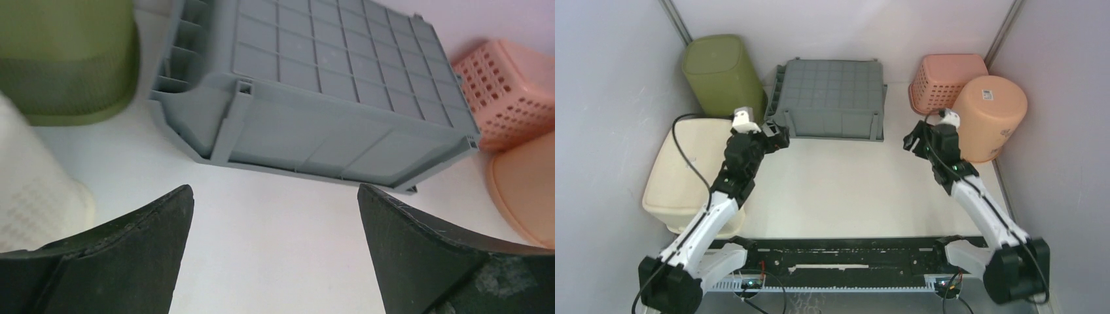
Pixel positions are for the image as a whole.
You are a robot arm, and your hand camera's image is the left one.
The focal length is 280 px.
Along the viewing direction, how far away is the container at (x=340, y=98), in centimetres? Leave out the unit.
31.2
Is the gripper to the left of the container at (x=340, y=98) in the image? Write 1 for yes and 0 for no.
1
